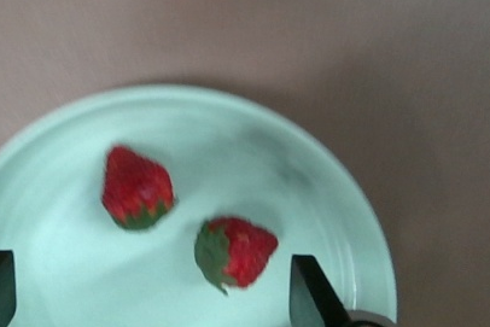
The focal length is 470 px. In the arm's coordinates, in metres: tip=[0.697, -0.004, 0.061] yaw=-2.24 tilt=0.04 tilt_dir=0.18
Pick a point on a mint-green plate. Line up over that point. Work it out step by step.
Mint-green plate: at (120, 310)
Spot straight below the gripper: (165, 229)
Offset right in the picture ≈ -0.023 m
Offset up in the picture ≈ -0.040 m
Picture right, in the arm's axes = (cos(yaw), sin(yaw)) = (cos(-2.24), sin(-2.24)) = (-0.620, -0.784)
Picture up, in the arm's axes = (-sin(yaw), cos(yaw)) = (0.784, -0.620)
Move = offset right × picture right + offset up × picture up = -0.023 × (-0.620, -0.784) + (-0.040) × (0.784, -0.620) = (-0.017, 0.043) m
Target = tip + move = (0.697, -0.004) + (-0.017, 0.043) = (0.680, 0.039) m
Length of the move = √((-0.017)² + 0.043²) = 0.046 m
Lined up already (within 0.02 m)? 0.046 ≥ 0.02, so no
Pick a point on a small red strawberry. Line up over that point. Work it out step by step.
Small red strawberry: at (138, 196)
Spot straight below the gripper: (165, 229)
Offset right in the picture ≈ -0.010 m
Offset up in the picture ≈ 0.022 m
Picture right, in the arm's axes = (cos(yaw), sin(yaw)) = (cos(-2.24), sin(-2.24)) = (-0.620, -0.784)
Picture up, in the arm's axes = (-sin(yaw), cos(yaw)) = (0.784, -0.620)
Move = offset right × picture right + offset up × picture up = -0.010 × (-0.620, -0.784) + 0.022 × (0.784, -0.620) = (0.023, -0.006) m
Target = tip + move = (0.697, -0.004) + (0.023, -0.006) = (0.720, -0.010) m
Length of the move = √(0.023² + (-0.006)²) = 0.024 m
Lined up already (within 0.02 m)? 0.024 ≥ 0.02, so no
